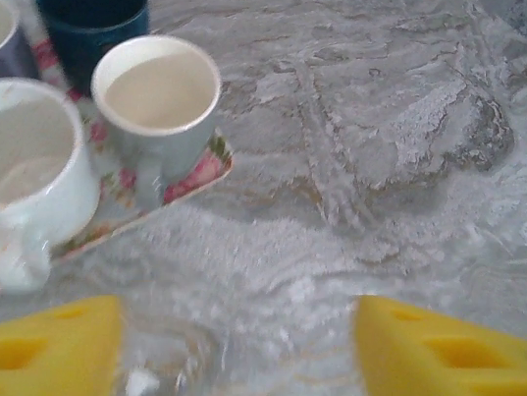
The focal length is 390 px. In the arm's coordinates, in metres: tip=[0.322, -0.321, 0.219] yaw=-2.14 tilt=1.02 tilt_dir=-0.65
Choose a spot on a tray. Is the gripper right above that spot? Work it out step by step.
Tray: at (198, 173)
Where the gripper would land: (200, 380)
Offset right in the picture ≈ -0.009 m
Offset up in the picture ≈ 0.158 m
Picture right, in the arm's axes = (cos(yaw), sin(yaw)) = (cos(-2.14), sin(-2.14)) = (-0.539, -0.842)
Picture up, in the arm's axes = (-sin(yaw), cos(yaw)) = (0.842, -0.539)
Move = offset right × picture right + offset up × picture up = -0.009 × (-0.539, -0.842) + 0.158 × (0.842, -0.539) = (0.138, -0.078) m
Goal = tip + move = (0.322, -0.321) + (0.138, -0.078) = (0.460, -0.399) m
Length of the move = √(0.138² + (-0.078)²) = 0.159 m
Lined up (within 0.02 m)? 0.159 ≥ 0.02, so no
